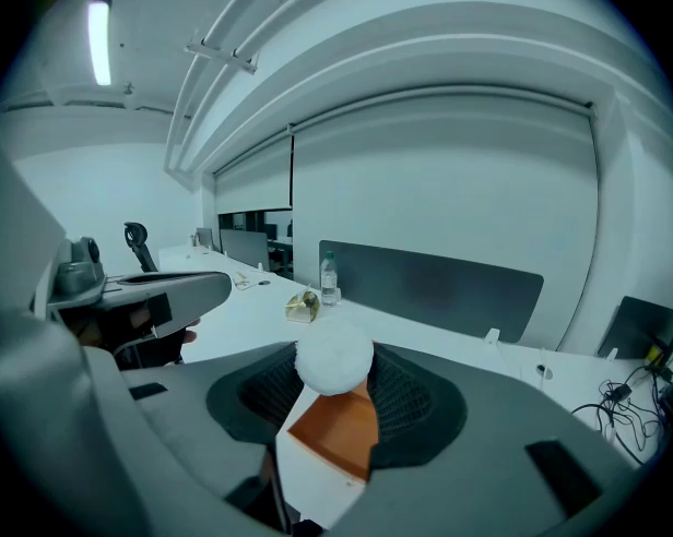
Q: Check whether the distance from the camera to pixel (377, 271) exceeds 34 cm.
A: yes
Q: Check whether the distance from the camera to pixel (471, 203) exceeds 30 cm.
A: yes
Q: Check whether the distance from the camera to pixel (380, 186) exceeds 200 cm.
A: no
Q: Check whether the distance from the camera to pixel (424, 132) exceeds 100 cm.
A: no
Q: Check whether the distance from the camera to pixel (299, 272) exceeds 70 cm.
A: yes
